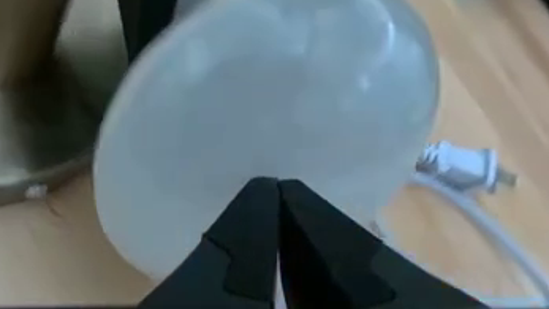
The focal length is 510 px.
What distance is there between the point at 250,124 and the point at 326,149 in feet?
0.069

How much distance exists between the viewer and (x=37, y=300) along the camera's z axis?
0.484 ft

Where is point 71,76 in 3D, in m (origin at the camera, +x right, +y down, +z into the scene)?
(-0.073, -0.028, 0.177)

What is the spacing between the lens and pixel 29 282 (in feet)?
0.486

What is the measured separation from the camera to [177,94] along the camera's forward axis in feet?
0.402

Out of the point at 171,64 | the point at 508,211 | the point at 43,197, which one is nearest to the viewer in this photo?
the point at 171,64

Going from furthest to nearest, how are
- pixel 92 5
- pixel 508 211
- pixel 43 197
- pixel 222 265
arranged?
pixel 508 211 → pixel 92 5 → pixel 43 197 → pixel 222 265

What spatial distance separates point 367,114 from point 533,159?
0.220 metres

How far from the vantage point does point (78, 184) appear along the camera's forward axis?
0.167 metres

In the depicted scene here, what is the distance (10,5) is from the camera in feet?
0.430

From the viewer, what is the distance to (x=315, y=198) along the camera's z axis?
0.094 metres

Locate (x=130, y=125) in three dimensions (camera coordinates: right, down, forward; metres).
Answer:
(-0.036, -0.007, 0.125)

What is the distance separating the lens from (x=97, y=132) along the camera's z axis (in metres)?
0.173

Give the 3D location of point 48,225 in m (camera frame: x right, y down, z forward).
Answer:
(-0.070, 0.022, 0.157)

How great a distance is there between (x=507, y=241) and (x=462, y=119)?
67 mm

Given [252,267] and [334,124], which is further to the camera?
[334,124]

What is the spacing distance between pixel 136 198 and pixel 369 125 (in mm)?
63

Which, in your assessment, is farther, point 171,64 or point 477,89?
point 477,89

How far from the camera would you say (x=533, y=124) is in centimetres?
33.0

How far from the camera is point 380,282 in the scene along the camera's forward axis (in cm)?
6.7

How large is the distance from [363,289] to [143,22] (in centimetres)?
11.9

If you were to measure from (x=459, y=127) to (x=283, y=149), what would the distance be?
18.8 cm

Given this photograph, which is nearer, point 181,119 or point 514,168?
point 181,119
